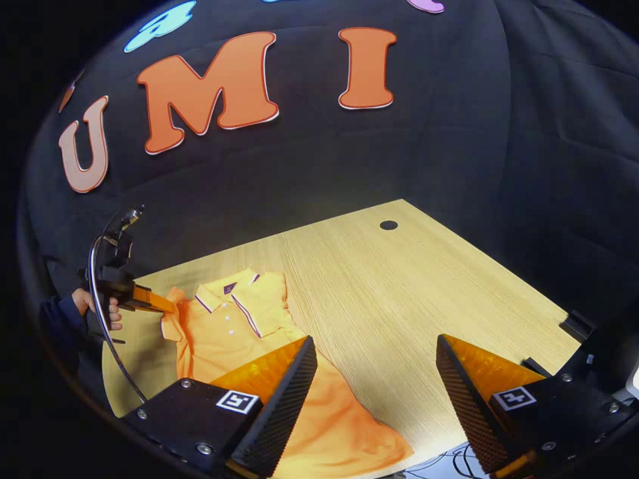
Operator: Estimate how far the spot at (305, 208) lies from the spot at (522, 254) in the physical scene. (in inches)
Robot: Straight line: 28.2 in.
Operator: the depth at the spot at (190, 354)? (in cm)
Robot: 36.5 cm.
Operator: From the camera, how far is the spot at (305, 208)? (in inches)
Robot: Approximately 27.8 in.
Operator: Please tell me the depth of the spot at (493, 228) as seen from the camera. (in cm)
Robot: 67.2 cm.
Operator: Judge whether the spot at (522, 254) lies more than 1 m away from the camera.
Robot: no
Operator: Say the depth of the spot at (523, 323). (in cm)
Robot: Somewhere near 28.2 cm.
